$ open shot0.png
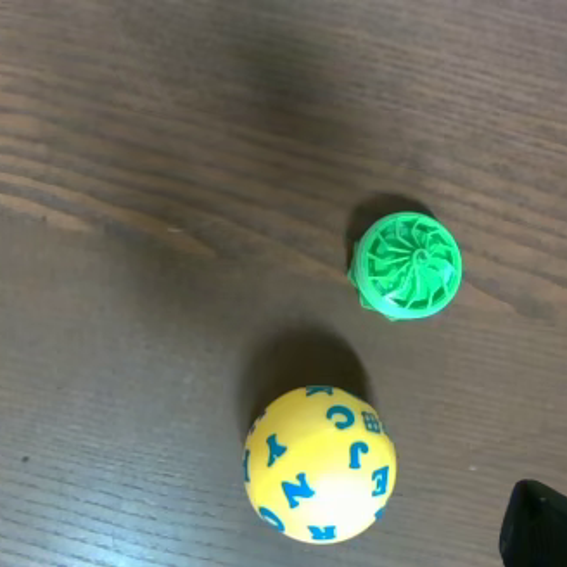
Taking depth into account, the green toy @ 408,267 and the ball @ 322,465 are 10.5 centimetres apart.
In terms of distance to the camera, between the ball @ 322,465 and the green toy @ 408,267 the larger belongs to the green toy.
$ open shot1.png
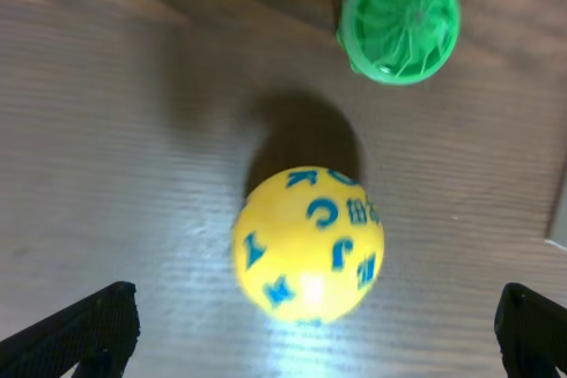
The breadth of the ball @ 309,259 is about 6.0 centimetres.
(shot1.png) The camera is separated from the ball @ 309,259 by 13.4 centimetres.
